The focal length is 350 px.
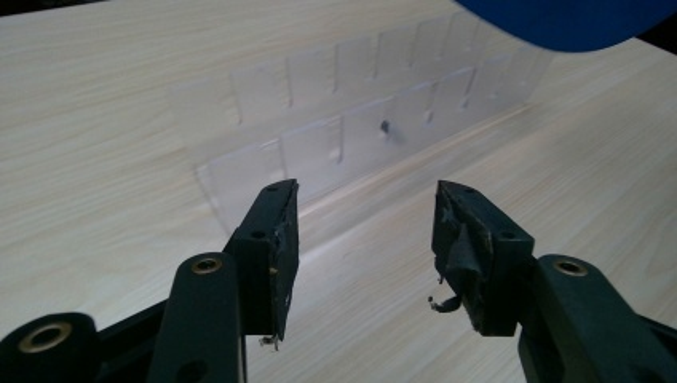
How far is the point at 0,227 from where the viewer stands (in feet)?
0.685

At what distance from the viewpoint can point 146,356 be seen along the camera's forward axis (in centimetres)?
6.1

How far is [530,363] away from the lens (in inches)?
2.67

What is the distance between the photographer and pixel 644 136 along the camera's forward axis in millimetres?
314

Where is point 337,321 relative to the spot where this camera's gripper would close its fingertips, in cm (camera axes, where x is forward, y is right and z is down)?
(7.6, -1.0, 6.4)

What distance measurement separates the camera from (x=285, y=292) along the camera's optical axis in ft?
0.271

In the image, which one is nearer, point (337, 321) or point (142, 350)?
point (142, 350)

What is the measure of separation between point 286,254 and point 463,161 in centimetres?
22.2

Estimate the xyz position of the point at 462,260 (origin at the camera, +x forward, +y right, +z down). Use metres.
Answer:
(0.081, 0.029, 0.016)

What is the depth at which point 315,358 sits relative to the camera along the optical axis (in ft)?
0.580

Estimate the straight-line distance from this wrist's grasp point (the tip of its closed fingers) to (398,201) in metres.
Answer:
0.134

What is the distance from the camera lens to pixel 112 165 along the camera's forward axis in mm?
246

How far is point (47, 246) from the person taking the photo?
203 mm

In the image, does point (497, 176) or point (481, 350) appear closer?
point (481, 350)

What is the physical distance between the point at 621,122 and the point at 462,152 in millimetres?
177

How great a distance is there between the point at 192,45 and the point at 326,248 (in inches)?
10.57

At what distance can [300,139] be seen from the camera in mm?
183

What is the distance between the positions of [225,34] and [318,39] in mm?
99

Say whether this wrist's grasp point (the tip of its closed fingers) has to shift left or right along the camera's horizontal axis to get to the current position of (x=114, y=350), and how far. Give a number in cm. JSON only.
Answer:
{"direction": "left", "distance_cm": 4.9}

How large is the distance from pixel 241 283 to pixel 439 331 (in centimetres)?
15.0

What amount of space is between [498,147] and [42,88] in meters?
0.388

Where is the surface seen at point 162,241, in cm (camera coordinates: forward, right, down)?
(21.1, -10.8, 3.1)

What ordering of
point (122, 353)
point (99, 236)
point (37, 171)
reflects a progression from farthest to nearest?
point (37, 171) → point (99, 236) → point (122, 353)

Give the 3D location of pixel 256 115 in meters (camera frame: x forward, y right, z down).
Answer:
(0.238, -0.057, -0.052)

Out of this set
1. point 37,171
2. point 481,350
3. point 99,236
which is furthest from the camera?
point 37,171

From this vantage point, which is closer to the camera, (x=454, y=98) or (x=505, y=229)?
(x=505, y=229)

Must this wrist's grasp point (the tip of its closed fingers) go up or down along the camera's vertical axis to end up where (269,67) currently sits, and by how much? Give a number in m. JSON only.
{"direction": "up", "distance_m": 0.086}
